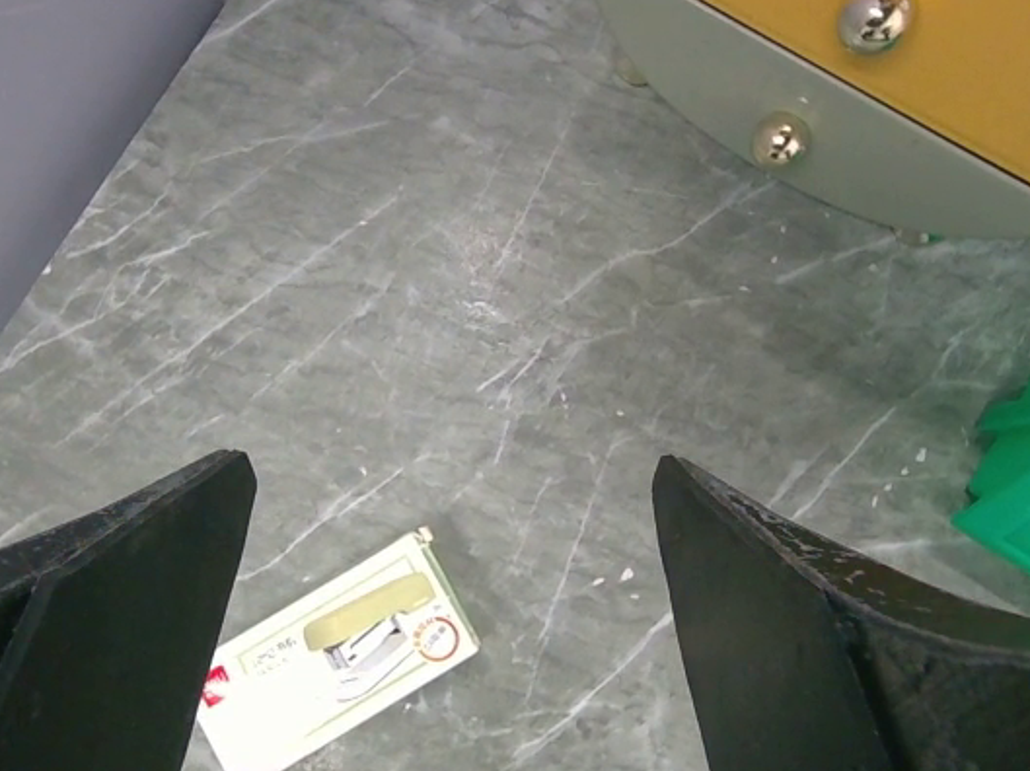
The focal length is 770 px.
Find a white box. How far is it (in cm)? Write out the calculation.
Location: (386, 629)
Edges: (207, 735), (450, 588)
Size in pixels = √((450 - 207)² + (735 - 588)²) = 284 px
Real size ≈ 11.1 cm
Depth = focal length · real size / size in pixels = 770 · 11.1 / 284 = 30.1 cm
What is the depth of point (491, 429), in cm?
35.0
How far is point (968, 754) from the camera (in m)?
0.060
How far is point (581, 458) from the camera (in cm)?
34.7
